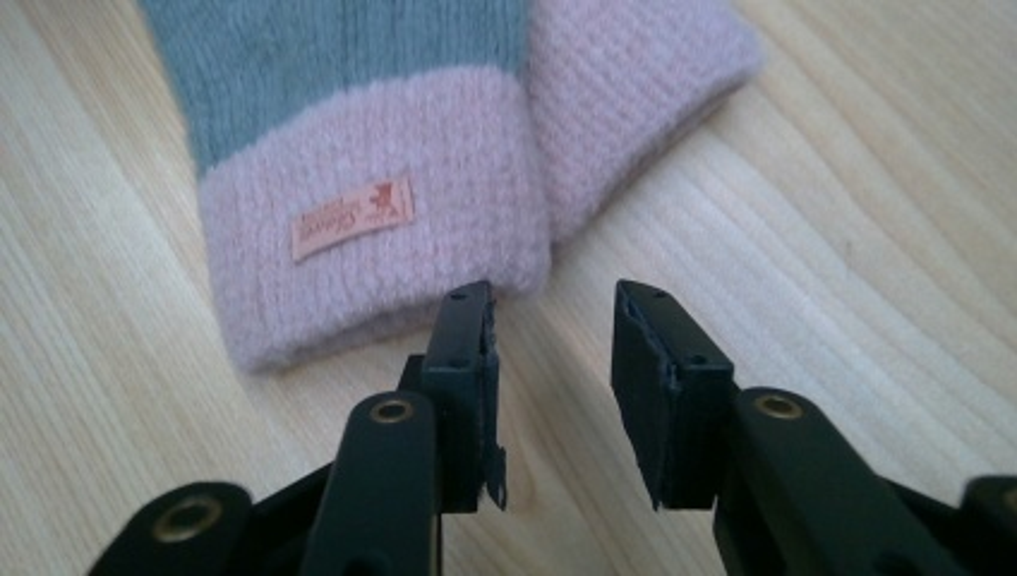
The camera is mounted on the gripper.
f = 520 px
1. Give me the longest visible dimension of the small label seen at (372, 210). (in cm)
I make the small label seen at (372, 210) about 2.9 centimeters.
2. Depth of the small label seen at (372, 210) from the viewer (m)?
That's 0.116 meters.
